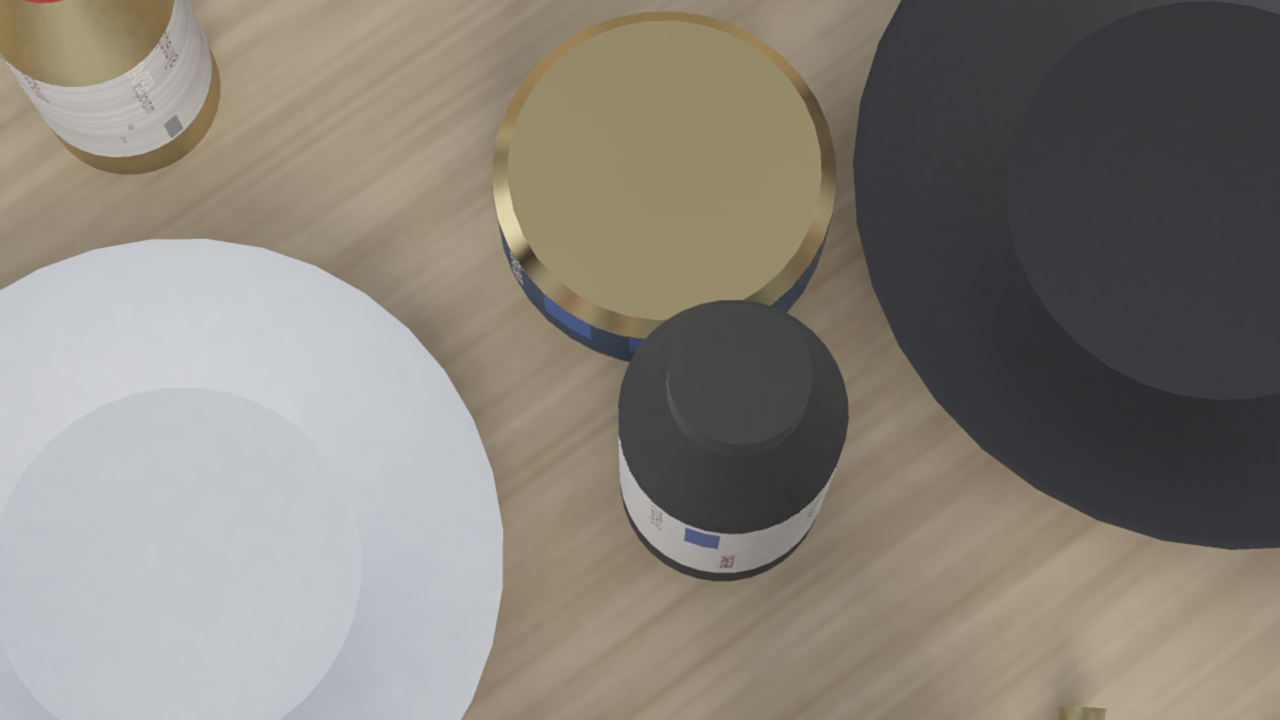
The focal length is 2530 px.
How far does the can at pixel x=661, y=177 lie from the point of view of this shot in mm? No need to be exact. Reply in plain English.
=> Its depth is about 620 mm.
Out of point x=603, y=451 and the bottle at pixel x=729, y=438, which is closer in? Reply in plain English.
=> The bottle at pixel x=729, y=438 is the nearer one.
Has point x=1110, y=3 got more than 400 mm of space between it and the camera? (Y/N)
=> Y
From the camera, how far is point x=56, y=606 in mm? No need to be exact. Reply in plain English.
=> Maybe 626 mm.
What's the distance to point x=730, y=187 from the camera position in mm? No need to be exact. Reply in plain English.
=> Around 619 mm.
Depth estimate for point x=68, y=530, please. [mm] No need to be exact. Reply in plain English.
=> Looks like 631 mm.
